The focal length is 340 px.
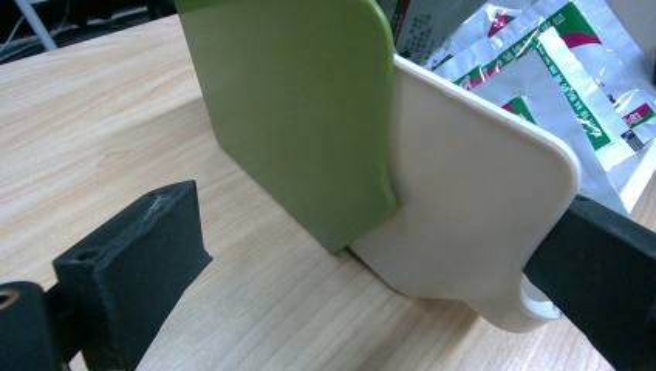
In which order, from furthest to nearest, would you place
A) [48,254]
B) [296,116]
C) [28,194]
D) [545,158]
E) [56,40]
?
[56,40], [28,194], [48,254], [296,116], [545,158]

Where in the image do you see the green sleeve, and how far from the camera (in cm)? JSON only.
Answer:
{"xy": [300, 108], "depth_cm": 12.5}

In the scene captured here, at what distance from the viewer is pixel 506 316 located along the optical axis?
0.101m

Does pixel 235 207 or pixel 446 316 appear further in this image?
pixel 235 207

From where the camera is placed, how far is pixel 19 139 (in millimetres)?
236

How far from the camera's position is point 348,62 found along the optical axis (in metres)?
0.093

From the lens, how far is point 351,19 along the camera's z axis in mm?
85

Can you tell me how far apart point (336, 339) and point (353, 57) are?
0.120m

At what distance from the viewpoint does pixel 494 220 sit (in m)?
0.082

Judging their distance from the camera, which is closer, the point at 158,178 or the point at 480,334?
the point at 480,334

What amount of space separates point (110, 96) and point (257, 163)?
0.556 ft

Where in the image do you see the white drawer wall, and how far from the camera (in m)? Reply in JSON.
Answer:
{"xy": [466, 192], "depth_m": 0.084}

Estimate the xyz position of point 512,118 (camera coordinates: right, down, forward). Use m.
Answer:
(0.037, -0.013, 0.066)

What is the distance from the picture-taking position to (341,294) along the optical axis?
6.48 inches

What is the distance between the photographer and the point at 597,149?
0.140 m

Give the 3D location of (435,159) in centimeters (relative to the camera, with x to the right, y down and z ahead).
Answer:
(2.8, -0.6, 8.5)

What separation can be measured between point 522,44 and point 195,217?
0.526 feet

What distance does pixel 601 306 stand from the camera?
0.063 metres

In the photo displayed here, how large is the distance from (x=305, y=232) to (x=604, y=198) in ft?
0.431
